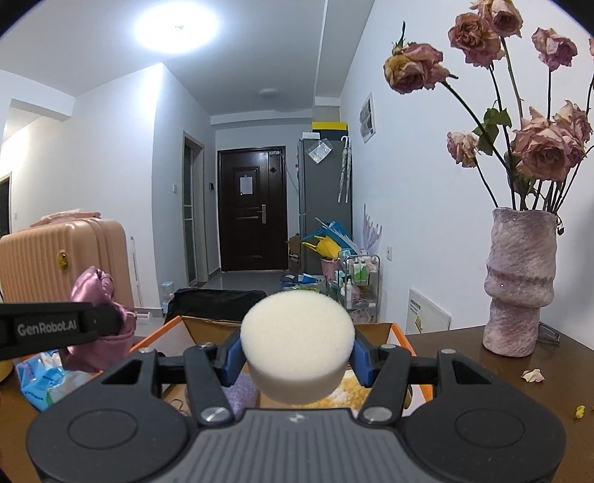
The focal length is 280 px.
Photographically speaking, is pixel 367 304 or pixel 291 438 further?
pixel 367 304

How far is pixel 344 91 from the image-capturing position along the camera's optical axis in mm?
2790

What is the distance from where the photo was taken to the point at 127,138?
2.233 m

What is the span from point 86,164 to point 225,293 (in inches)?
103.29

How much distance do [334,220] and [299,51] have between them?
193.0cm

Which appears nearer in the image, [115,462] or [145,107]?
[115,462]

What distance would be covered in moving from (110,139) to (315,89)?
8.362 feet

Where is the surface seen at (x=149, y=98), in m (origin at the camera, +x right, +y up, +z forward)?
(-1.546, 1.761, 2.166)

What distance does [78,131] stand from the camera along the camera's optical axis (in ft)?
7.123

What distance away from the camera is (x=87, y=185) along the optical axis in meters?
2.295

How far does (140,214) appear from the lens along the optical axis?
7.828ft

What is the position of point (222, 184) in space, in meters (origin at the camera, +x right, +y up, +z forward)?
(-1.301, 1.452, 4.512)

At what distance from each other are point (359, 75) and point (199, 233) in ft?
9.640

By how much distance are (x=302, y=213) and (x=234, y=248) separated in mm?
2153

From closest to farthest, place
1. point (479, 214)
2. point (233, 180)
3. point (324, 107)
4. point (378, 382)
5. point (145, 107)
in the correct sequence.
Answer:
point (378, 382) < point (479, 214) < point (145, 107) < point (324, 107) < point (233, 180)

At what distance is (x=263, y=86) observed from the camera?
3.096 meters

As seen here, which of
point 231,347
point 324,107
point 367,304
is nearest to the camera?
point 231,347

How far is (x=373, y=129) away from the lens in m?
1.824

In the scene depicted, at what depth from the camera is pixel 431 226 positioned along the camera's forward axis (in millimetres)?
1130

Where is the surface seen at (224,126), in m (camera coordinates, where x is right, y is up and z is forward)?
(-1.257, 2.443, 4.201)

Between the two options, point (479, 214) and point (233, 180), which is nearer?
point (479, 214)

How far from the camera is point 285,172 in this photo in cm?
448.3

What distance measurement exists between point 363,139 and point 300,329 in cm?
241.1
